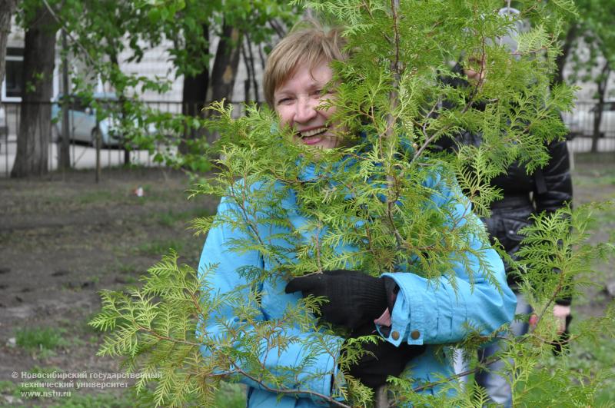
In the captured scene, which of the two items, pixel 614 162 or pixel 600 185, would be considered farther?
pixel 614 162

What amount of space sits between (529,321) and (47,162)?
15138 millimetres

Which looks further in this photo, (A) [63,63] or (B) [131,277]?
(A) [63,63]

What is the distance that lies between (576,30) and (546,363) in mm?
17655

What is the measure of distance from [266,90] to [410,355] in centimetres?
84

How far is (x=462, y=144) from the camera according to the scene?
2107mm

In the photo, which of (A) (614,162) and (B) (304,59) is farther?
(A) (614,162)

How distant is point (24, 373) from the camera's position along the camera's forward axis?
201 inches

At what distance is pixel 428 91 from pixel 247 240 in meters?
0.57

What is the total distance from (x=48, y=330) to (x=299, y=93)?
4.42 meters

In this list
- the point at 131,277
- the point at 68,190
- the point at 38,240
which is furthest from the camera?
the point at 68,190

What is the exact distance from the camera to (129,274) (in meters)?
7.77

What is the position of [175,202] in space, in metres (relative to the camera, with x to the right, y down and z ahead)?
(-2.18, -0.03, 13.20)

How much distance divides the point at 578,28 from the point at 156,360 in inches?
707

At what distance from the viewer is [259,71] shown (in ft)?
88.0

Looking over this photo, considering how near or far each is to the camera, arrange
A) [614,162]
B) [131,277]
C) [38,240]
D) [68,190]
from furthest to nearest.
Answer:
[614,162]
[68,190]
[38,240]
[131,277]

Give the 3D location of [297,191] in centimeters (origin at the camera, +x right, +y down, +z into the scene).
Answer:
(-2, -3, 191)

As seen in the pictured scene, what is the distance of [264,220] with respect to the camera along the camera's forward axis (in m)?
1.91

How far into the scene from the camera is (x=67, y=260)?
8508 millimetres

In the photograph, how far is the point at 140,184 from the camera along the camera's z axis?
15562mm

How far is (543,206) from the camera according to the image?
358 cm

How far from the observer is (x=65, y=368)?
5285 millimetres

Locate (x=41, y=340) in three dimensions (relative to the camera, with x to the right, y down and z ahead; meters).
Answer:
(-1.89, 0.97, 5.68)
